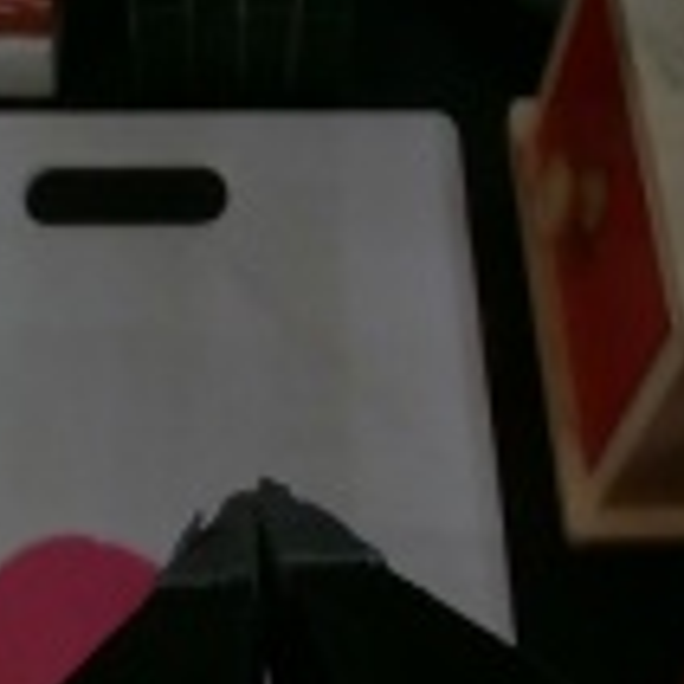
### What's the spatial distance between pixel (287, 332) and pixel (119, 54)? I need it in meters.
Around 0.121 m

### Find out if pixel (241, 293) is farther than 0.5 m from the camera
No

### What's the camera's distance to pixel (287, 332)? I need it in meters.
Around 0.377 m

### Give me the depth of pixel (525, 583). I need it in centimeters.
Around 35.1 cm

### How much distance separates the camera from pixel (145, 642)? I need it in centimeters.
Around 9.6 cm

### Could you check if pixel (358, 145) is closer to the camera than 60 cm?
Yes

